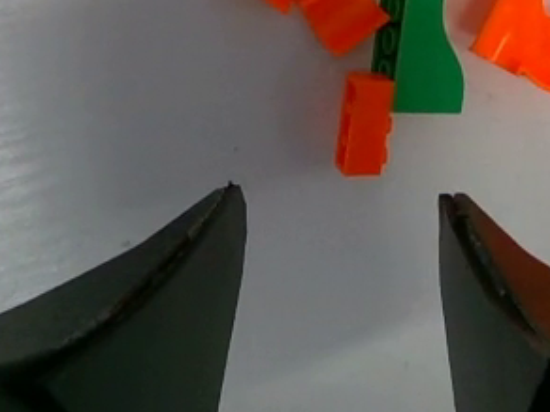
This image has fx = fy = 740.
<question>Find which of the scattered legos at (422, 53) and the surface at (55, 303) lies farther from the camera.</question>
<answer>scattered legos at (422, 53)</answer>
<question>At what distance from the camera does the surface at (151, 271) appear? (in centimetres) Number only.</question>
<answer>10.3</answer>
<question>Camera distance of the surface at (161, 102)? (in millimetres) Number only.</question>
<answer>174</answer>
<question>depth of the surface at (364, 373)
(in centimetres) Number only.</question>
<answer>22.3</answer>
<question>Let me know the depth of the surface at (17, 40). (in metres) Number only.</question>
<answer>0.161</answer>
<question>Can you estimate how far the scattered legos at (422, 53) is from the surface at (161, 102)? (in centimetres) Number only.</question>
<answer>6.2</answer>
